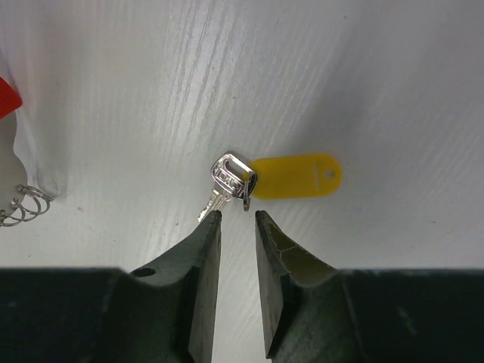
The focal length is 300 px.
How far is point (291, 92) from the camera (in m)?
0.13
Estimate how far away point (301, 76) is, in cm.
12.5
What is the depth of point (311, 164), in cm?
14.2
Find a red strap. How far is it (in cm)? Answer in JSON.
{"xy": [10, 101], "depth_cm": 16.0}
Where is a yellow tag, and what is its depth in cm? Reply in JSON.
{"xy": [313, 174], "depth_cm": 14.4}
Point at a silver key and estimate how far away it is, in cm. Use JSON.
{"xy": [229, 187], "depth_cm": 15.9}
